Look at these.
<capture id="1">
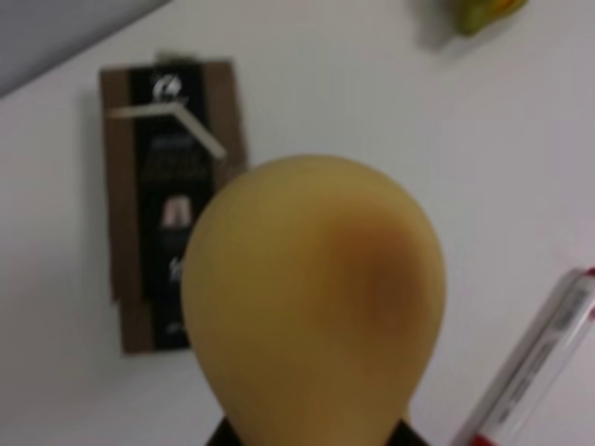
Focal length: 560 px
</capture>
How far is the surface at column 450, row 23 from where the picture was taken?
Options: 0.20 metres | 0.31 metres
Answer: 0.31 metres
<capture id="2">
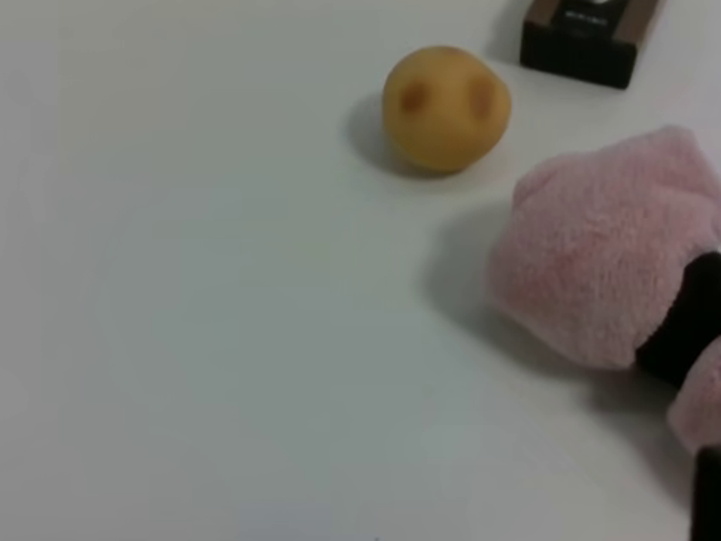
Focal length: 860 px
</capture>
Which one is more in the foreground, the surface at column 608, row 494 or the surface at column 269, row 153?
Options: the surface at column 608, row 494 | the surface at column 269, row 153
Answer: the surface at column 608, row 494
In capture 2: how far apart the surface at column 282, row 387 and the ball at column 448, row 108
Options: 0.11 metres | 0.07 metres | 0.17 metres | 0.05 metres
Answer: 0.17 metres
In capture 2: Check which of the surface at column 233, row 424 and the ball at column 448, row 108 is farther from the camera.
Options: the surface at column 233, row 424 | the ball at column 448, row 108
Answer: the ball at column 448, row 108
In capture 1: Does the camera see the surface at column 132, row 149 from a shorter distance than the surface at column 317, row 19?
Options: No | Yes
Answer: Yes
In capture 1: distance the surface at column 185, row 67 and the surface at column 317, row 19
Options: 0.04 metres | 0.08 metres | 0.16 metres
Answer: 0.08 metres
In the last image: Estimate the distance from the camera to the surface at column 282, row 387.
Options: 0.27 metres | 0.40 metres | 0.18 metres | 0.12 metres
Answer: 0.40 metres
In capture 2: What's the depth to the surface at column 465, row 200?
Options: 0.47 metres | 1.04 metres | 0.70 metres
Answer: 0.47 metres
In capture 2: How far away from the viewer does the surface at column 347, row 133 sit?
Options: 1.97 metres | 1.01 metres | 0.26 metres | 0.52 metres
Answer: 0.52 metres
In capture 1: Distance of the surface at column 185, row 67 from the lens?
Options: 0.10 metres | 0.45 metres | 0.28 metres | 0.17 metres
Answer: 0.28 metres
